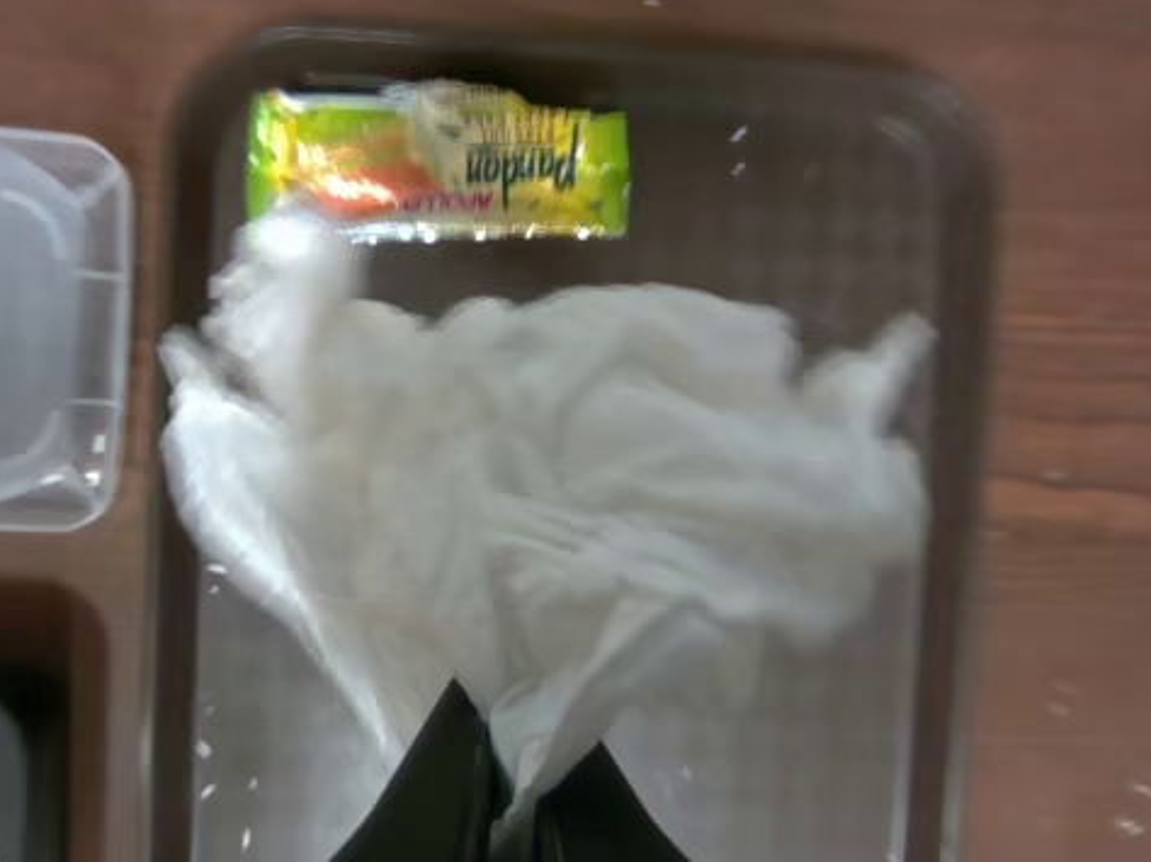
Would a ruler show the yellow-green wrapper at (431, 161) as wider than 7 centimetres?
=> no
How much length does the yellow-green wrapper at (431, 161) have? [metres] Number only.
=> 0.132
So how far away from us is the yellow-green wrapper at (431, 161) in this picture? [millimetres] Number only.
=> 270
